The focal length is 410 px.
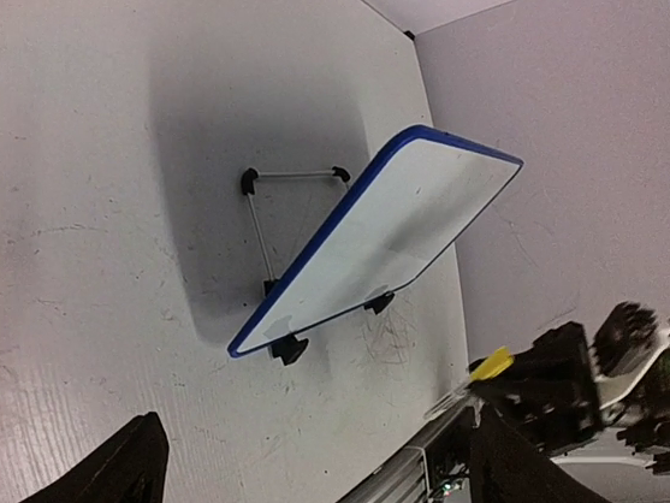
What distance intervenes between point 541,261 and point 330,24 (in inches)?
21.53

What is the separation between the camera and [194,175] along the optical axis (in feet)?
1.016

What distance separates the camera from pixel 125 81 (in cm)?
26.3

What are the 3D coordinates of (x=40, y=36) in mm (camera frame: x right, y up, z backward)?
(-205, 147, -205)

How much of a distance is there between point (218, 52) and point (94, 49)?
0.129m

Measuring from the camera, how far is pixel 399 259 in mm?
371

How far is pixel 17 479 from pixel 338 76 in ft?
1.771

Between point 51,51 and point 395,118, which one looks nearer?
point 51,51

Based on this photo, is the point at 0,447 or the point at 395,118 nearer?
the point at 0,447

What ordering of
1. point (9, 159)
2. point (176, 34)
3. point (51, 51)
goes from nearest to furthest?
point (9, 159), point (51, 51), point (176, 34)

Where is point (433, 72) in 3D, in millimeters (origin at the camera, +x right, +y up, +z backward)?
(213, 378, -799)

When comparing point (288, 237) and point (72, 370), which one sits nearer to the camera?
point (72, 370)

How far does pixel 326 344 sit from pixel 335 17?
1.487ft

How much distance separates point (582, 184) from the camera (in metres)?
0.645

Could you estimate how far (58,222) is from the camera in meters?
0.217

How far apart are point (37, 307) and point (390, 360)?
0.412 metres

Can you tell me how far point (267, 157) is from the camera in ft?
1.254

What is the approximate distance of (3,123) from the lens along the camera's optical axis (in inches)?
7.35

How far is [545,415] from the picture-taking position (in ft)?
0.848

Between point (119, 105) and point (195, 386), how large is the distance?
217 mm

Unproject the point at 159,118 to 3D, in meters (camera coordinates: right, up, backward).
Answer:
(-0.136, 0.102, -0.286)

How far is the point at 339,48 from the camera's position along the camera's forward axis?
1.721 ft

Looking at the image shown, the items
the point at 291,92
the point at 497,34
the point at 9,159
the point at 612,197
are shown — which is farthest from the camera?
the point at 497,34
